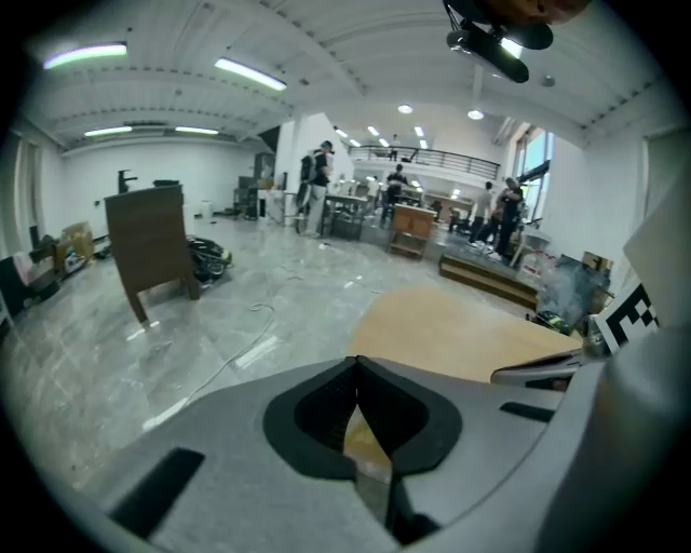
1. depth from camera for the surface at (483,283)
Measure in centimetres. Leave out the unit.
176.0
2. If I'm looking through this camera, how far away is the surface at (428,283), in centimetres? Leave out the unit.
172.0
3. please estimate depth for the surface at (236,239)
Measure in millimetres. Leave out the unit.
2205
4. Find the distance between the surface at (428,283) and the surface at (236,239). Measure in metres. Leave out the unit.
2.759
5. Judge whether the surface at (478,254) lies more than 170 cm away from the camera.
Yes.
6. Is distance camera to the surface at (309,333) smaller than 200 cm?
Yes.
